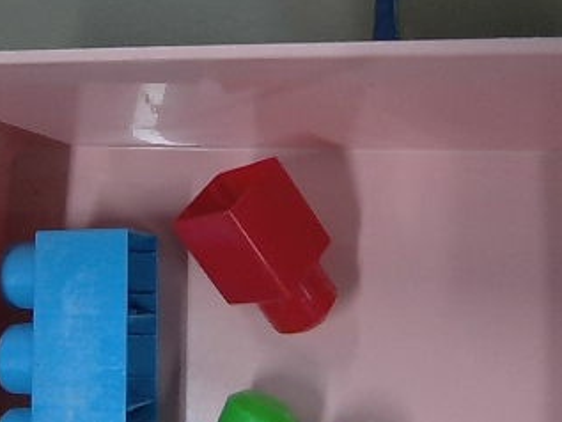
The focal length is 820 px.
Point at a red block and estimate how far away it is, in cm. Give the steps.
Position in the image: (250, 227)
Edges: (215, 179), (316, 325)
Size in pixels = √((316 - 215)² + (325 - 179)²) = 178 px
Real size ≈ 6.3 cm
Depth = focal length × real size / size in pixels = 820 × 6.3 / 178 = 29.0 cm
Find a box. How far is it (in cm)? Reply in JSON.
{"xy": [538, 206], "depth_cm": 29.1}
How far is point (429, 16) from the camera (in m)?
0.312
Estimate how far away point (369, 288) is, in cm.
30.3
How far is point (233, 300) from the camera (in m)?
0.298
